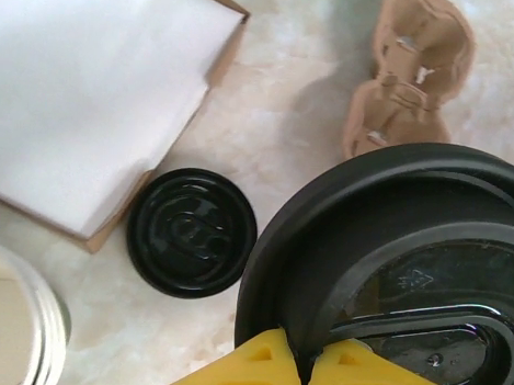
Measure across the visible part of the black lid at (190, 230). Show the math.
Real size ≈ 8.8 cm
Edges: (165, 291), (215, 174)
Size in pixels = √((215 - 165)² + (291 - 174)²) = 127 px
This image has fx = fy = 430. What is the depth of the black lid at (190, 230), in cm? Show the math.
Depth = focal length × real size / size in pixels = 430 × 8.8 / 127 = 29.8 cm
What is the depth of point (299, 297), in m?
0.084
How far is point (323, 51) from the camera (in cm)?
41.2
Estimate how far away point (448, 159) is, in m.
0.089
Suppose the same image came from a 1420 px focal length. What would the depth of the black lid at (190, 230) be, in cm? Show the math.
Depth = focal length × real size / size in pixels = 1420 × 8.8 / 127 = 98.4 cm
